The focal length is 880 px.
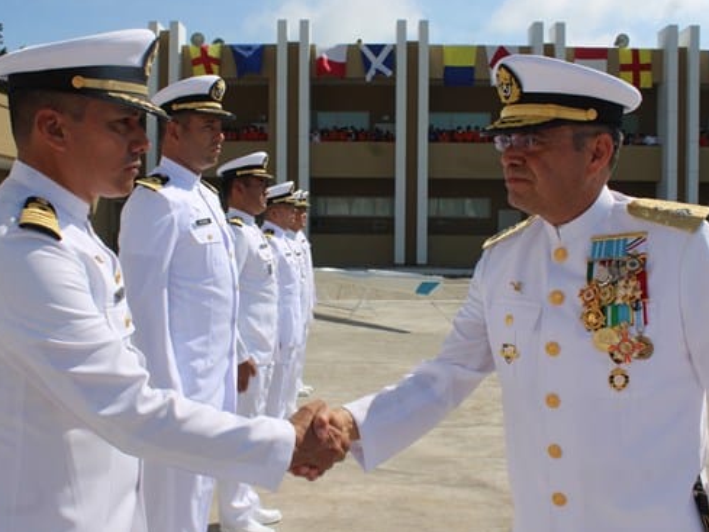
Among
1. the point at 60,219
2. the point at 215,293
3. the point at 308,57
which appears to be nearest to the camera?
the point at 60,219

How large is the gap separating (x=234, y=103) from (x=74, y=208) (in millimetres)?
31510

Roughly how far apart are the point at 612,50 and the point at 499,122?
99.6ft

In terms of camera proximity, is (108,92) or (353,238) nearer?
(108,92)

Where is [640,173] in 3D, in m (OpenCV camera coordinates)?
(10.15, -3.30, 31.51)

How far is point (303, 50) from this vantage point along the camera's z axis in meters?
30.5

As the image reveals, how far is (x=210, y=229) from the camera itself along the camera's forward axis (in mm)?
3861

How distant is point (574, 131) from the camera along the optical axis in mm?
2267

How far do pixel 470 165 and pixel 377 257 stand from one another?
15.1 ft

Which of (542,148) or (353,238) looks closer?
(542,148)

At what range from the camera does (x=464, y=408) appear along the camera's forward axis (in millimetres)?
7785

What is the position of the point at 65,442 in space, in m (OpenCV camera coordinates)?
(-0.62, 0.38, 1.87)

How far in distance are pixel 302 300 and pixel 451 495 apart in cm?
323

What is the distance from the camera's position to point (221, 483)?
4756mm

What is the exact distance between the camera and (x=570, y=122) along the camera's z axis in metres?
2.26

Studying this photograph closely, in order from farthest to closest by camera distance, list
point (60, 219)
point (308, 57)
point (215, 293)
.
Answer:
point (308, 57) > point (215, 293) > point (60, 219)

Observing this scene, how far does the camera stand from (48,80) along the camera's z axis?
203cm

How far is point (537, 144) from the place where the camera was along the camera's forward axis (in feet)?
7.47

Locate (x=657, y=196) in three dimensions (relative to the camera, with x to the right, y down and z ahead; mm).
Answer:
(11033, -2535, 32309)

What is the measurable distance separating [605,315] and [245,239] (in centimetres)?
396

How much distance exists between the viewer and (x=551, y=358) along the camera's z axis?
2217mm

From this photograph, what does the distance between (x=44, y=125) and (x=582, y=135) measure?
133 centimetres

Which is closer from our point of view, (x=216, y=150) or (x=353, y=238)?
(x=216, y=150)
